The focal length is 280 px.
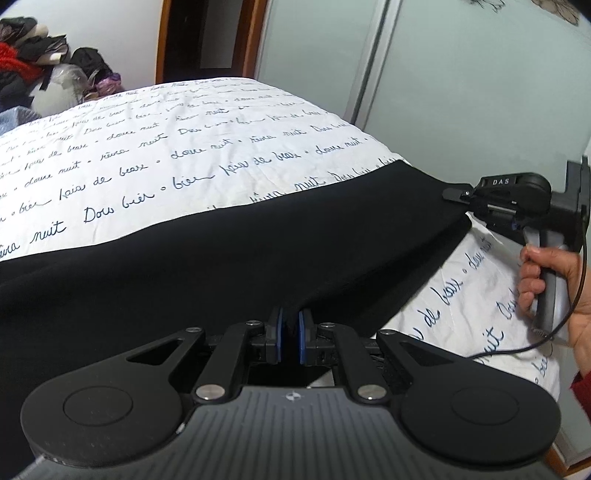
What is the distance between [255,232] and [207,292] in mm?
62

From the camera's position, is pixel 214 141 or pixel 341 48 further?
pixel 341 48

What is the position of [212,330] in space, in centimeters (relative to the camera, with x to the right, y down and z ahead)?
(-4.9, 5.1, 15.8)

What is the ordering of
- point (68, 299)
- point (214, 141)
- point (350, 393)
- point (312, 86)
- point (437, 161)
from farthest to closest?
point (312, 86)
point (437, 161)
point (214, 141)
point (68, 299)
point (350, 393)

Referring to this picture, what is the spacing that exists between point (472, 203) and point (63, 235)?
1.443 feet

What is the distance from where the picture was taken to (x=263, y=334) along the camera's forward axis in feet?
0.35

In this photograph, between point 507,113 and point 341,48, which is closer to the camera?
point 507,113

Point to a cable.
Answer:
(522,349)

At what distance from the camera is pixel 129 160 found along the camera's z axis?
0.983ft

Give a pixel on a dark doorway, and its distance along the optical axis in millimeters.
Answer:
(207, 37), 2838 millimeters

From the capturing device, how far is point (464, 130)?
0.59m

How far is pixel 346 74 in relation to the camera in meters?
0.83

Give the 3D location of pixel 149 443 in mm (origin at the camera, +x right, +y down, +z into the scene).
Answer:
(-29, 40, 39)

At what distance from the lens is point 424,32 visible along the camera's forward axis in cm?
54.2

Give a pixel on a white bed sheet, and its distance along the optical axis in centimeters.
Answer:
[166,140], 34.6 centimeters

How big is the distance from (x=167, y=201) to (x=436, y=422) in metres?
0.28

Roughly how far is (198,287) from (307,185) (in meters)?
0.19

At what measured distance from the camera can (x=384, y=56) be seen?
678 mm

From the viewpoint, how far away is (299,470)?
37 mm

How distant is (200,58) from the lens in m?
2.95
